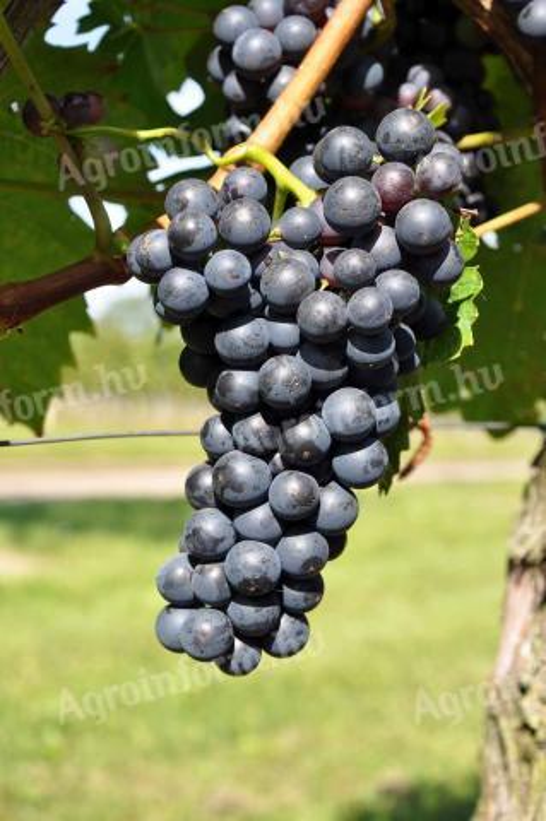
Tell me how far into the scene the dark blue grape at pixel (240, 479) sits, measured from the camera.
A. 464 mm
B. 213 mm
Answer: A
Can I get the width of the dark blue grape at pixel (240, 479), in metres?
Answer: 0.014 m
